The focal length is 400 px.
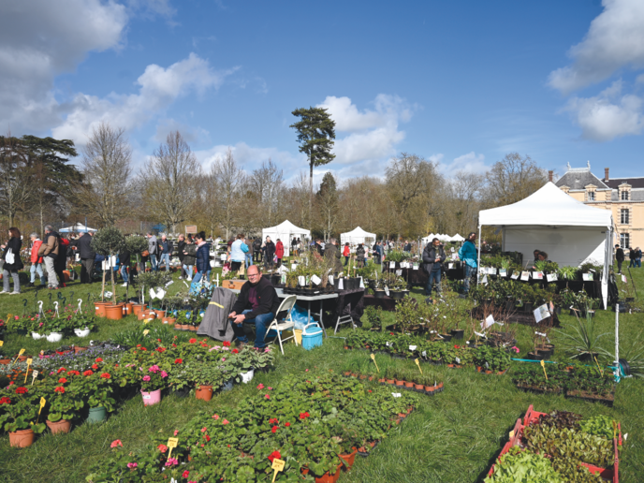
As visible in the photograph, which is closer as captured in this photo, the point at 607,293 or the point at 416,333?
the point at 416,333

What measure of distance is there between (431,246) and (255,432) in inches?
323

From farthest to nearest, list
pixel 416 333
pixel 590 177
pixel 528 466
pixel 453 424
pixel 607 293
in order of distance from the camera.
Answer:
pixel 590 177 → pixel 607 293 → pixel 416 333 → pixel 453 424 → pixel 528 466

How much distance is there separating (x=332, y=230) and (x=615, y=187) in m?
37.4

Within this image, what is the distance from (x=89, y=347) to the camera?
16.9 ft

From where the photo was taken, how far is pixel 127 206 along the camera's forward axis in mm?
24729

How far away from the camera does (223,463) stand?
7.64ft

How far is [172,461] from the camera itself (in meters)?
2.43

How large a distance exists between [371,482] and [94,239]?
698 centimetres

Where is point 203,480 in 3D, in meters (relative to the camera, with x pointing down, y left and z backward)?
(1.38, 0.68, -2.31)

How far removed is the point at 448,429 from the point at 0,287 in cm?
1199

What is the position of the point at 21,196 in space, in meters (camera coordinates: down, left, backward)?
(-2.47, 16.38, -21.86)

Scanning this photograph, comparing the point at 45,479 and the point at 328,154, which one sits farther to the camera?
the point at 328,154

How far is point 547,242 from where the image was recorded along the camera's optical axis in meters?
13.0

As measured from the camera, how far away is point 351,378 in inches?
151

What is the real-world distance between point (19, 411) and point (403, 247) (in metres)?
26.5

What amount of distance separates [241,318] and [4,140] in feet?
95.9

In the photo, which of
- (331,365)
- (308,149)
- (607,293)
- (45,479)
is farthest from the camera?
(308,149)

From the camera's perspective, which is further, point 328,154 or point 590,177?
point 590,177

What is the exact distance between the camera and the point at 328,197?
124ft

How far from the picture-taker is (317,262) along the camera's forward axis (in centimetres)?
711

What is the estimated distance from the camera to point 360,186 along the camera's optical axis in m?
49.0

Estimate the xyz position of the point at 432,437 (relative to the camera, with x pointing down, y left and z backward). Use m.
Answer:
(1.56, -0.88, -3.16)
